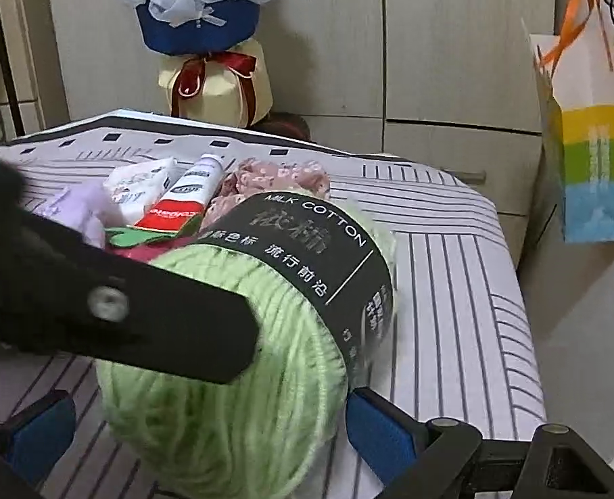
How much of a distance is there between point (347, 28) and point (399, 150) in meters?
0.275

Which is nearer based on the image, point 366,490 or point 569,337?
point 366,490

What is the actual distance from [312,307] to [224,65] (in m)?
0.740

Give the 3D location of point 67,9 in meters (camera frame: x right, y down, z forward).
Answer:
(-0.499, -0.545, 0.933)

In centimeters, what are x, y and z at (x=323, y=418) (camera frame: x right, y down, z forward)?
(0.5, 4.2, 12.2)

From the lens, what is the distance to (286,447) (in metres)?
0.116

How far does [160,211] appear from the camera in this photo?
256 millimetres

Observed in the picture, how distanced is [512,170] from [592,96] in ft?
1.742

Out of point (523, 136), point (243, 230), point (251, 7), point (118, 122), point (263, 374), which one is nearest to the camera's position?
point (263, 374)

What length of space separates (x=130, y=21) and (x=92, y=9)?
0.096 metres

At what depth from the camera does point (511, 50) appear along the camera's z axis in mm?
904

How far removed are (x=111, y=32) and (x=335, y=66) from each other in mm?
482

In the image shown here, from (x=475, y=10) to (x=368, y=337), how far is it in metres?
0.932

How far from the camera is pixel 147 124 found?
490 millimetres

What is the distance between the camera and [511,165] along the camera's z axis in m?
1.029

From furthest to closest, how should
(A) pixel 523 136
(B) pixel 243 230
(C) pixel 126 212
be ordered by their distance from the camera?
(A) pixel 523 136 → (C) pixel 126 212 → (B) pixel 243 230

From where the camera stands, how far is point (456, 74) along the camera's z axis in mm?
947

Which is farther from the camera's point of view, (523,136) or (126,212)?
(523,136)

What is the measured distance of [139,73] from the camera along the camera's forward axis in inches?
39.61

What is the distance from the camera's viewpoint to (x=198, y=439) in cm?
11.2

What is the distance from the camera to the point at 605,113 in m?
0.507

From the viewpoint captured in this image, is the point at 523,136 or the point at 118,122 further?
the point at 523,136

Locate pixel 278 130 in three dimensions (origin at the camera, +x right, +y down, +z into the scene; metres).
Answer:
(-0.047, -0.211, 0.883)
